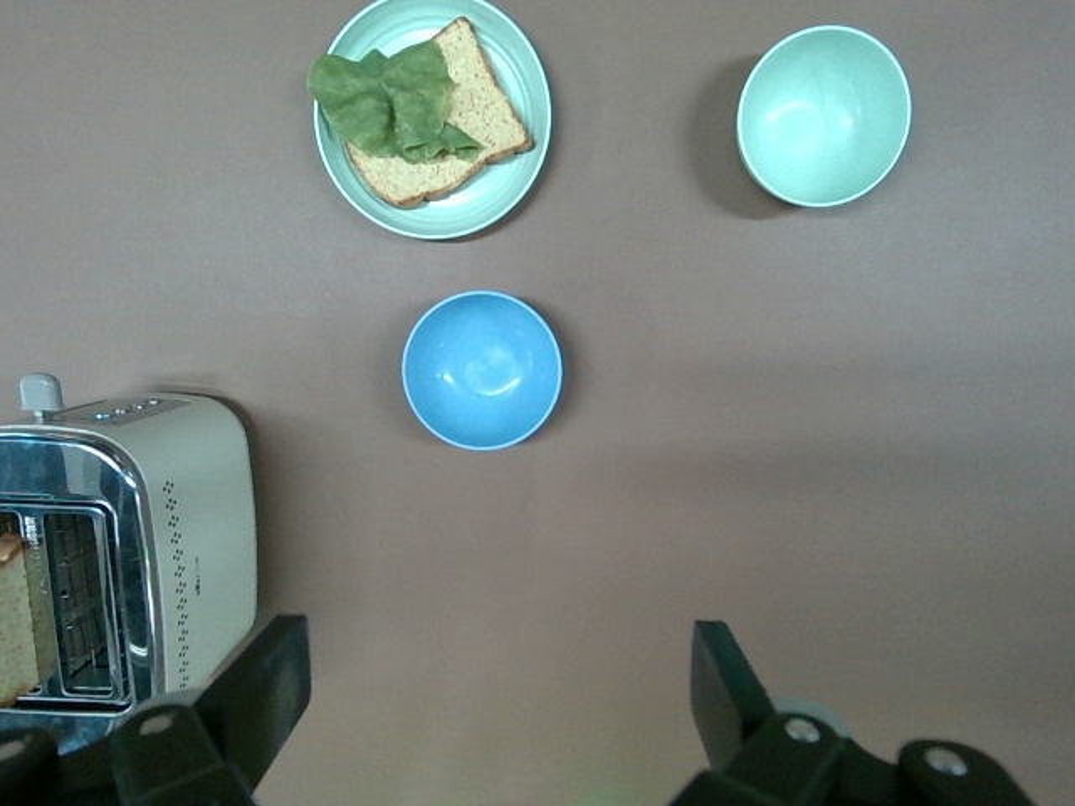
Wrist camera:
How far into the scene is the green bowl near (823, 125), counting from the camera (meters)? 0.549 m or so.
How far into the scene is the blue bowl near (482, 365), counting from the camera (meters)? 0.595 m or so.
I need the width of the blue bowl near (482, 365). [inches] 5.4 in
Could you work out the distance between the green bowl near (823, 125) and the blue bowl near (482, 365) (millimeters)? I'd say 359 mm.
